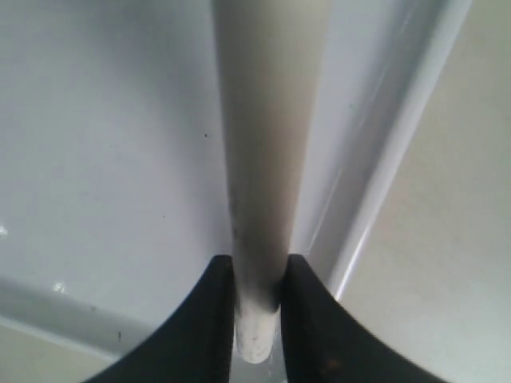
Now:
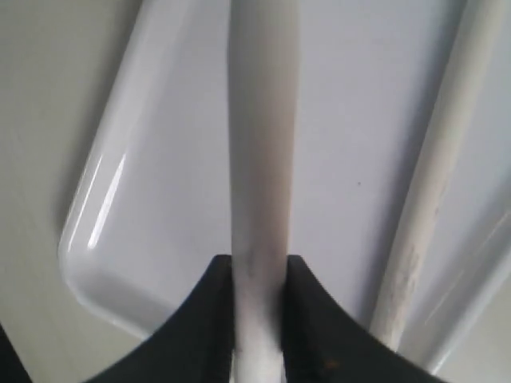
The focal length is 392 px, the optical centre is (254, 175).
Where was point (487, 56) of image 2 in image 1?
out of view
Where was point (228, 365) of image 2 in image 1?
on the gripper
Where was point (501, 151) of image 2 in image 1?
[350, 47]
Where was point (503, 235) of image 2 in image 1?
[375, 155]
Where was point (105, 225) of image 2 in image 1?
out of view
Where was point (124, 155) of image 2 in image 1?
out of view
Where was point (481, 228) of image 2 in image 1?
[348, 150]
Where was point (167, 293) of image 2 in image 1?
[31, 284]
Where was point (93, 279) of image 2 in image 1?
out of view
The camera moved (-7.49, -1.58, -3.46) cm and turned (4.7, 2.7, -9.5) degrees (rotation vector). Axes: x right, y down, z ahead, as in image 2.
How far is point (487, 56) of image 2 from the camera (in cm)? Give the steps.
In image 1: out of view, so can't triangulate
Depth: about 16.4 cm
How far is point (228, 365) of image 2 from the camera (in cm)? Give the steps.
In image 1: it moves with the camera, so can't triangulate
Depth: about 10.0 cm
